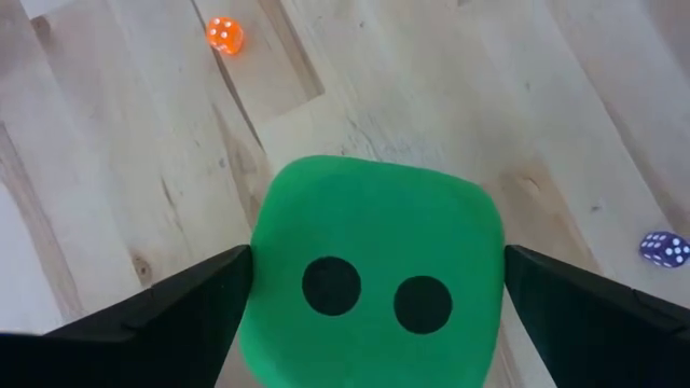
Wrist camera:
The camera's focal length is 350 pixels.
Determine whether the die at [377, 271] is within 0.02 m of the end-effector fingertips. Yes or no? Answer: Yes.
